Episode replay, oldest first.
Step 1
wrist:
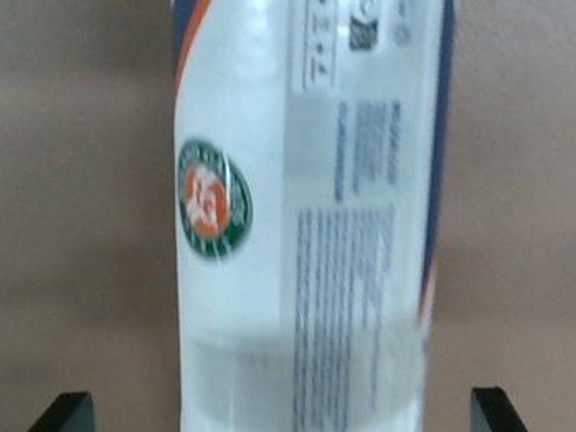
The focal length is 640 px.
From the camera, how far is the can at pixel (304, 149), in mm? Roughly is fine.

134 mm

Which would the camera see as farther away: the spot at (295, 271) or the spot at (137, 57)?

The spot at (137, 57)

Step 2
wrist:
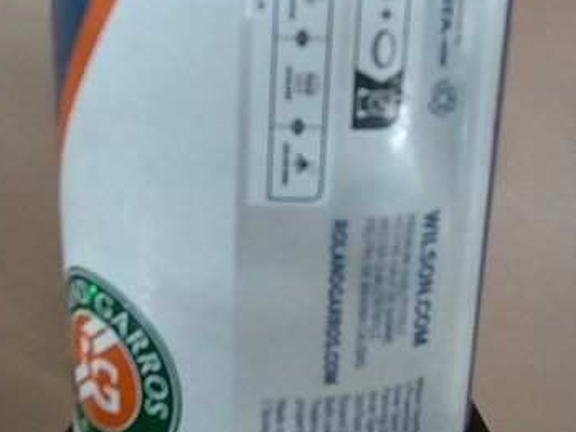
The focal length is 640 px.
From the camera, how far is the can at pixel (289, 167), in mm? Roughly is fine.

77 mm

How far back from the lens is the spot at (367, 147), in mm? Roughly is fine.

78 mm

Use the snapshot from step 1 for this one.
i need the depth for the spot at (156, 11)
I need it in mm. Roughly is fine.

198 mm

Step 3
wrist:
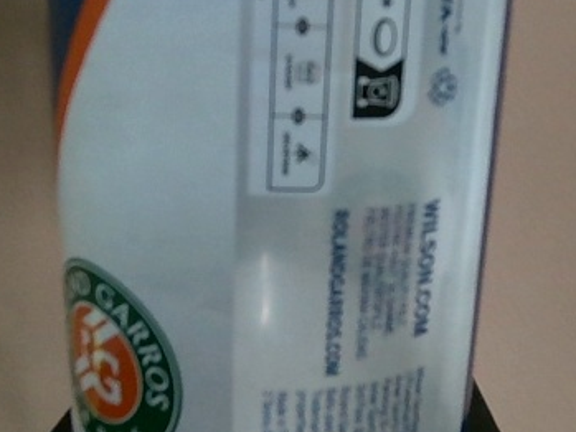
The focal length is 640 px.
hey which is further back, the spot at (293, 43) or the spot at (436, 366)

The spot at (436, 366)

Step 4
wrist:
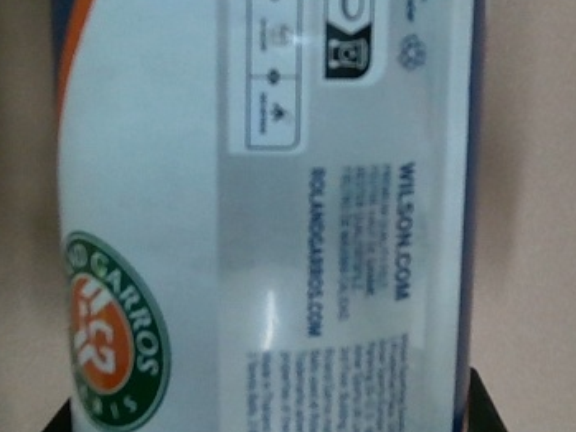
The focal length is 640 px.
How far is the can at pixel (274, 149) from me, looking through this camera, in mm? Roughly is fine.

86 mm

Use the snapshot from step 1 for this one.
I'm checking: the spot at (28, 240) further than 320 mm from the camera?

No

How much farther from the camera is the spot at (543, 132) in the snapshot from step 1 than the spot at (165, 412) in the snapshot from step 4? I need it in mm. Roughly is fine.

103 mm

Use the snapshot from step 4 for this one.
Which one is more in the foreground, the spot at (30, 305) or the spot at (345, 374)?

The spot at (345, 374)

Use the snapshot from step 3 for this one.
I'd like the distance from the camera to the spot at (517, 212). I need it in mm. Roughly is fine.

229 mm

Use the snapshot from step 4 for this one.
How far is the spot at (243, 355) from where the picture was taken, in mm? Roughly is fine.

93 mm

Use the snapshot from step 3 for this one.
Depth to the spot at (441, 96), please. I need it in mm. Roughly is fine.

85 mm

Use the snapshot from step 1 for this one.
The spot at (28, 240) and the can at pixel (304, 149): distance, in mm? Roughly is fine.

134 mm

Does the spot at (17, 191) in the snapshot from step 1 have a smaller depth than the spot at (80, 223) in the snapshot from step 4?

No

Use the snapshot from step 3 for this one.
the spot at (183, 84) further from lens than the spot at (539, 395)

No

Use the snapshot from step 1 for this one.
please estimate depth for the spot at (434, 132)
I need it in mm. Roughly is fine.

146 mm

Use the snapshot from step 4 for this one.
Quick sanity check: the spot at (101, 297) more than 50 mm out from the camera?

Yes

